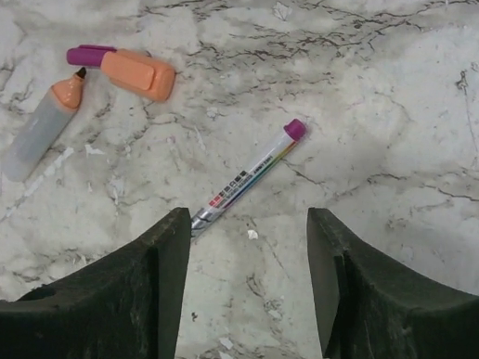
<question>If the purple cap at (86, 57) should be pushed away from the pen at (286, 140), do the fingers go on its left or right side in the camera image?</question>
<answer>right</answer>
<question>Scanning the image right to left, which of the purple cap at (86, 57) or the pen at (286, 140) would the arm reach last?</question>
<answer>the purple cap</answer>
